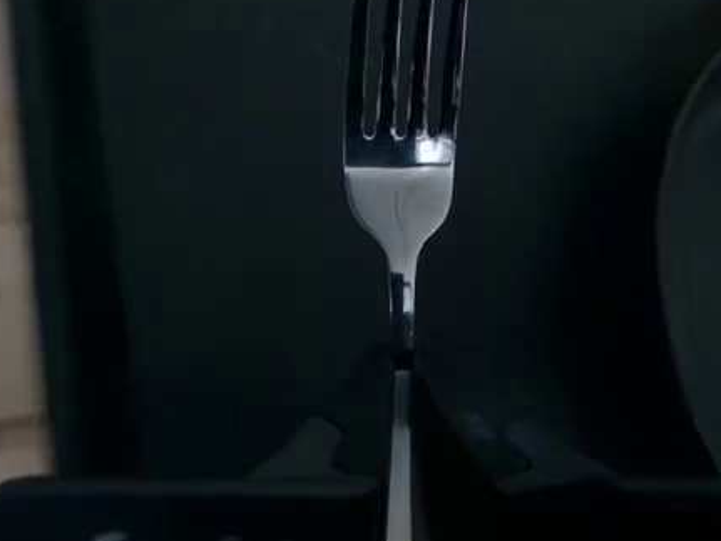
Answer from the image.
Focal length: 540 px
Camera-to-point at (296,34) range?
It's roughly 19.4 cm from the lens.
Distance from the fork @ (400,198) to the point at (179,46)?
My estimate is 12.1 cm.
is the dark tray floor @ (199,228) closer than 30 cm to the camera
Yes.
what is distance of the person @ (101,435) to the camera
This image doesn't seem to have a person in it.
At what distance from the camera does the point at (487,384) appear?
Around 19.1 cm.
